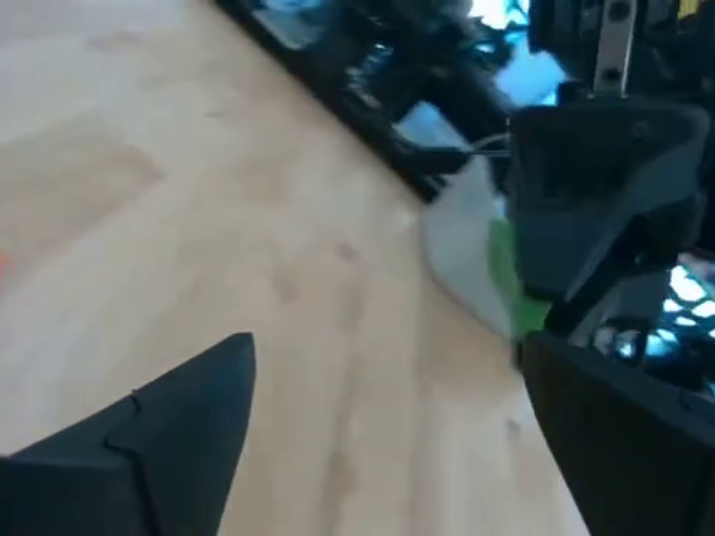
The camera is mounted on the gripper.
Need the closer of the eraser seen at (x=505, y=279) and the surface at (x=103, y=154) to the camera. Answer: the eraser seen at (x=505, y=279)
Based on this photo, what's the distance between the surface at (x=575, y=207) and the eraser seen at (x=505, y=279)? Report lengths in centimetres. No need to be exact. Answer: ~3 cm
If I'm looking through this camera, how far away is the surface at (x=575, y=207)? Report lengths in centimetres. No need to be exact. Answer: ~15 cm
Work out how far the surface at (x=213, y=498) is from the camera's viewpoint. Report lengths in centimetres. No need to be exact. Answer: ~8 cm
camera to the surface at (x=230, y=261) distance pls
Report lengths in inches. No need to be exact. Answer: ~10 in
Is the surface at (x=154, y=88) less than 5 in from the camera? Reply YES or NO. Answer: NO
